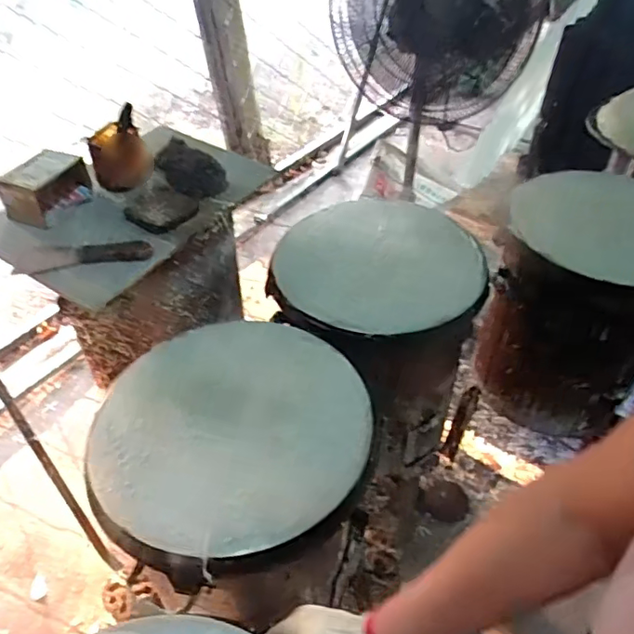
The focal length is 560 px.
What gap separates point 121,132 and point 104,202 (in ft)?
0.44

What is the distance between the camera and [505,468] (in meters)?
1.72

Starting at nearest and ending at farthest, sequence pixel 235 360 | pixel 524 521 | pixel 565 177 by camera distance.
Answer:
1. pixel 524 521
2. pixel 235 360
3. pixel 565 177

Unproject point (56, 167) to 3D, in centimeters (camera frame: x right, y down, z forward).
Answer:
(-47.2, -27.0, 101.8)

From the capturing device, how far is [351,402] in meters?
0.83

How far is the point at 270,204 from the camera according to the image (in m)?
2.81

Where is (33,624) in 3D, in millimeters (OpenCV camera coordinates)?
(-705, 765, 1401)

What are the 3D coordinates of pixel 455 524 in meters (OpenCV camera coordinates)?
(0.393, 0.591, 1.599)

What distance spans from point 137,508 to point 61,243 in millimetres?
518

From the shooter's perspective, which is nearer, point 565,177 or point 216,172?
point 216,172

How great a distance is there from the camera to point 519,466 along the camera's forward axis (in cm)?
172.2

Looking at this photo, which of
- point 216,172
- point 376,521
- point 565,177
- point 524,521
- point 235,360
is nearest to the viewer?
point 524,521

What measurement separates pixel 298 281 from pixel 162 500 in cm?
45.6

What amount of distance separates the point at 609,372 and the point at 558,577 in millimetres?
942

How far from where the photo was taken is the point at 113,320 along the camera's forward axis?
3.445 feet

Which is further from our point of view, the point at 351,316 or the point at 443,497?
the point at 443,497

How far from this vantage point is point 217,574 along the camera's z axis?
675 millimetres

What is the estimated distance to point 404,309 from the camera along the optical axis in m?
0.99

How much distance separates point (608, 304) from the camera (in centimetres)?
110.2

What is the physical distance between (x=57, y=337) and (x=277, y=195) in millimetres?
1271

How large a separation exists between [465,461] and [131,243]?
48.43 inches

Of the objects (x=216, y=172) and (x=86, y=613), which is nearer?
(x=216, y=172)

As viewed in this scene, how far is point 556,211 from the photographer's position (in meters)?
1.23
